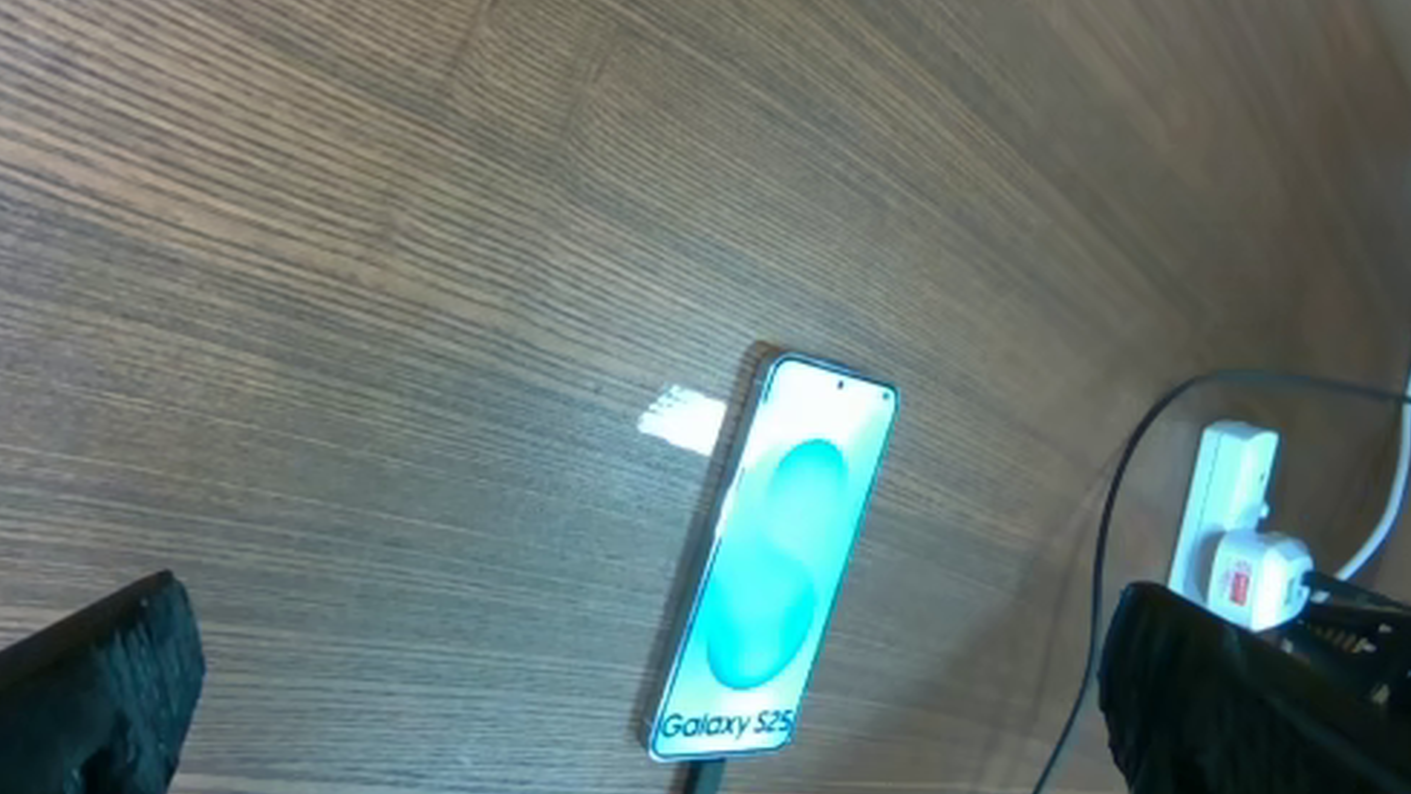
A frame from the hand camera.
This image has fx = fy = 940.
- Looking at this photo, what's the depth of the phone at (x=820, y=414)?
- Close to 0.331 meters.
